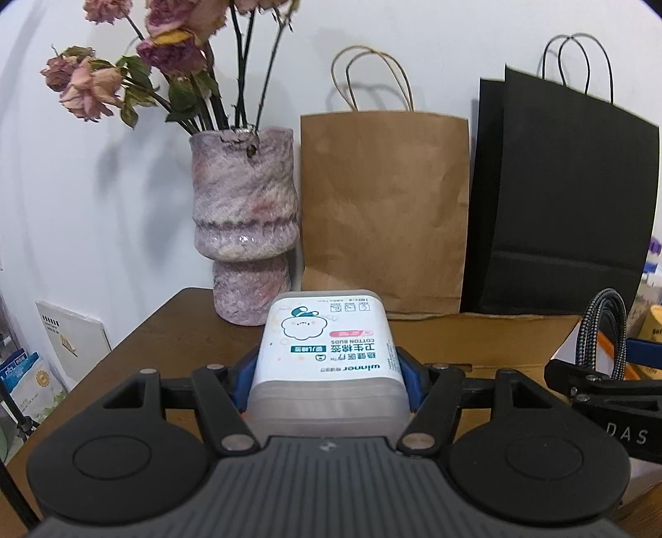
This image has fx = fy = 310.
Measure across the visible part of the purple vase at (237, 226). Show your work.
Real size ≈ 12.4 cm
Edge pixels: (195, 228), (297, 225)
Apparent size = sqrt((297 - 195)^2 + (228 - 225)^2) = 102 px
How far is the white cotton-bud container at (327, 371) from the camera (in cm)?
12.1
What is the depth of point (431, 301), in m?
0.363
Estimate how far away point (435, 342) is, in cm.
30.4
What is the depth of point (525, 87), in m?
0.227
